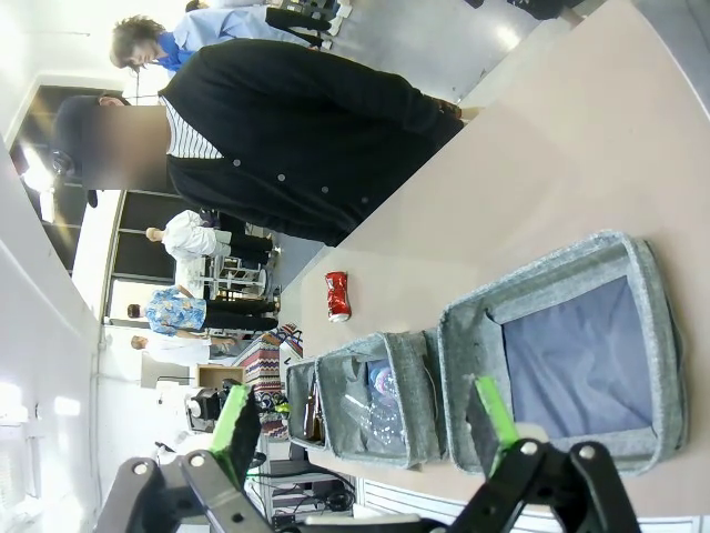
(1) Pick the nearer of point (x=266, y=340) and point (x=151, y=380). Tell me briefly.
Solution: Point (x=266, y=340) is nearer.
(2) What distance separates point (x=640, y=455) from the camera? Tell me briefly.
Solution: I'd say 0.30 metres.
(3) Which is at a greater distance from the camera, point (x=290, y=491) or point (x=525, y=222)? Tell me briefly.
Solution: I'd go with point (x=290, y=491).
